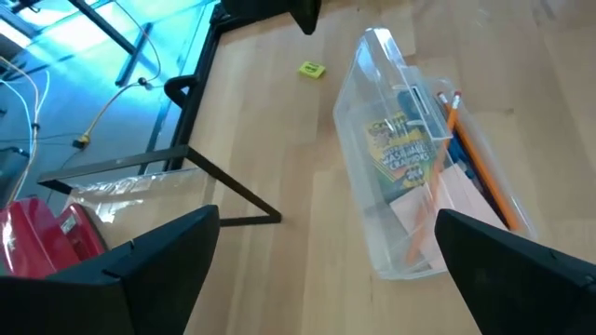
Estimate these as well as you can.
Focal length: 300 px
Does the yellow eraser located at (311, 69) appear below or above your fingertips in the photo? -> above
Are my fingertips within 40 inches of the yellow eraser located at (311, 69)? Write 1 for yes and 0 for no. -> 1
